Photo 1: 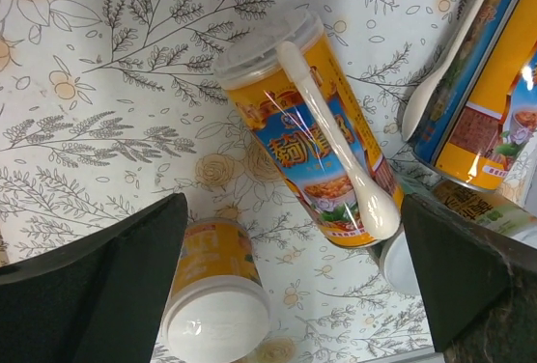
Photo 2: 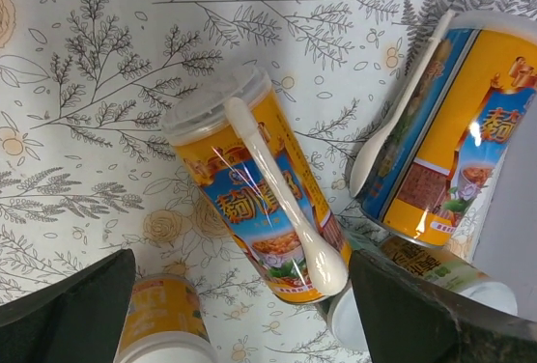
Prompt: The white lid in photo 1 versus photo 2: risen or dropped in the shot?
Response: risen

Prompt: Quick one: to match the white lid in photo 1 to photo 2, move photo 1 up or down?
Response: down

